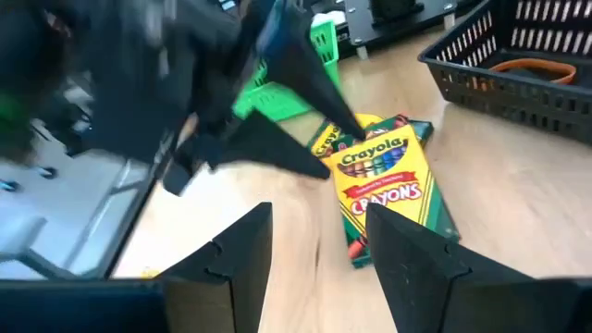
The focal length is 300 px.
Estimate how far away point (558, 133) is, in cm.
21.0
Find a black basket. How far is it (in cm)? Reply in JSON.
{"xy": [512, 29], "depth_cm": 27.6}
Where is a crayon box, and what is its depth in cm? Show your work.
Location: (383, 176)
Edge pixels: (341, 204), (433, 179)
Size in pixels = sqrt((433 - 341)^2 + (204 - 179)^2) = 95 px
Actual size ≈ 6.8 cm
Depth = focal length * actual size / size in pixels = 300 * 6.8 / 95 = 21.5 cm
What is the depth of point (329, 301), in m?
0.203
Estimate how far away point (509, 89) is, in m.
0.209
